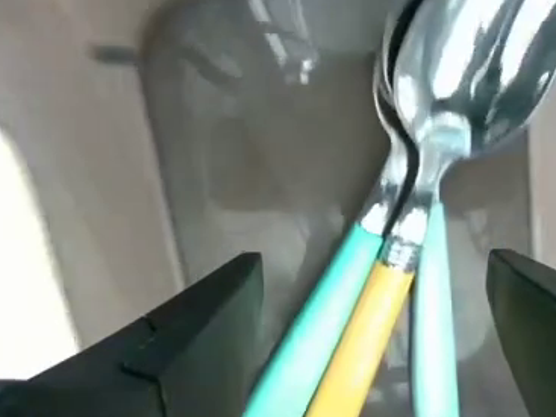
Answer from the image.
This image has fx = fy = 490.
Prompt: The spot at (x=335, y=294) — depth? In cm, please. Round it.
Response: Looks like 15 centimetres.

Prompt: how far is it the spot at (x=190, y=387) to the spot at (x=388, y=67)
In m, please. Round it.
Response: Just about 0.10 metres.

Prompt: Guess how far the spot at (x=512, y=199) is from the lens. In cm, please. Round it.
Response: Approximately 16 centimetres.

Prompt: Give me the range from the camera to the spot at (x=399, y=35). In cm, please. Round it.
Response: 13 centimetres.

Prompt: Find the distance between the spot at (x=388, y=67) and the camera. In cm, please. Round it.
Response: 13 centimetres or so.

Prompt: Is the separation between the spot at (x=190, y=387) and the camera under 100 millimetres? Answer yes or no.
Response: Yes

